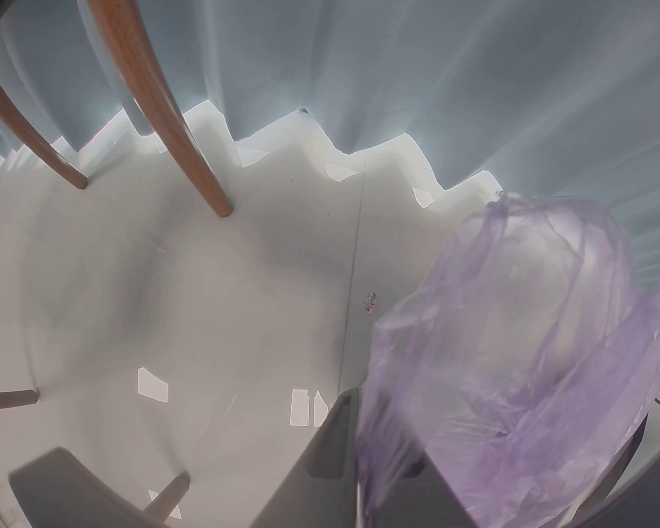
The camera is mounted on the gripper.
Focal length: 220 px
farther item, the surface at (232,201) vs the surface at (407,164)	the surface at (407,164)
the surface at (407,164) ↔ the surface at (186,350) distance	0.502 metres
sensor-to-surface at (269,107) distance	0.308 metres
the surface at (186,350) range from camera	0.269 metres
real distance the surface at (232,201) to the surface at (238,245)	0.075 metres
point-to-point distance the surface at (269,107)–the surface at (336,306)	0.328 metres
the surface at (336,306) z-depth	0.318 metres
